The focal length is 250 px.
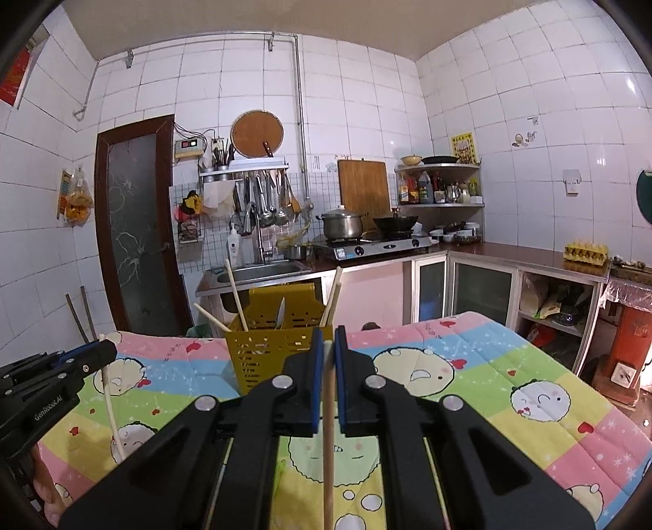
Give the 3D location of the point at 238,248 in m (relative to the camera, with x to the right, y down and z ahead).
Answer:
(-0.573, -0.121, 1.556)

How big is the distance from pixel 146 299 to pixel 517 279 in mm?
2346

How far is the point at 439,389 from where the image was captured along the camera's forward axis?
317 millimetres

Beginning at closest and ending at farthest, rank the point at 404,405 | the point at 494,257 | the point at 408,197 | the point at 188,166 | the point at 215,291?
1. the point at 404,405
2. the point at 215,291
3. the point at 494,257
4. the point at 188,166
5. the point at 408,197

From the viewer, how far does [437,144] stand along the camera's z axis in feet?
6.781

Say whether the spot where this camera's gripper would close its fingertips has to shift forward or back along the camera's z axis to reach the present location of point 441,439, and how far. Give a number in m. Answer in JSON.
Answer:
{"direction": "back", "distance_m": 0.071}

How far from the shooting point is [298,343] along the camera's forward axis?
0.327 metres

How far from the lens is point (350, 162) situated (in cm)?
181.3

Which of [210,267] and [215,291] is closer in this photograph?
[215,291]

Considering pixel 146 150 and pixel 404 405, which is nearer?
pixel 404 405

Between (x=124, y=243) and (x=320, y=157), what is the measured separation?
5.128ft

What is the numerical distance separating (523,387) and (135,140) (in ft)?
7.145

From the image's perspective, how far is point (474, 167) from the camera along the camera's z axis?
1678 millimetres

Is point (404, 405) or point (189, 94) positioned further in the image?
point (189, 94)

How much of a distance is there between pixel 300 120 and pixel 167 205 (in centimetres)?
111.7

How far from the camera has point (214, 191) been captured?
4.438ft

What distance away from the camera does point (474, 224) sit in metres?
1.789

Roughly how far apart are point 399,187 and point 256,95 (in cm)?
138.2

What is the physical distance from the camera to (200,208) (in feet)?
4.402

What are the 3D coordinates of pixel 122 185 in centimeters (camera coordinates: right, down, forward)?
(-141.6, -57.0, 123.9)

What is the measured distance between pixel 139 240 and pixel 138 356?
1304 mm

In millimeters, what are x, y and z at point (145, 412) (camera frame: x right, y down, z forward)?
(-298, 238, 280)

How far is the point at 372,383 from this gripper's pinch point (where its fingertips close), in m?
0.050

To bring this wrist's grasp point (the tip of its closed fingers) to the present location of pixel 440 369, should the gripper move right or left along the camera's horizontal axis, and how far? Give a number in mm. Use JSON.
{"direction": "right", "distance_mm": 188}

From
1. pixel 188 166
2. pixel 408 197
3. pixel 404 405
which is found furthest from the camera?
pixel 408 197

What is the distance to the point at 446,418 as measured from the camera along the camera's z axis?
0.200 ft

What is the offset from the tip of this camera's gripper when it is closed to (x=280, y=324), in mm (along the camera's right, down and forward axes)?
(-69, 47, 232)
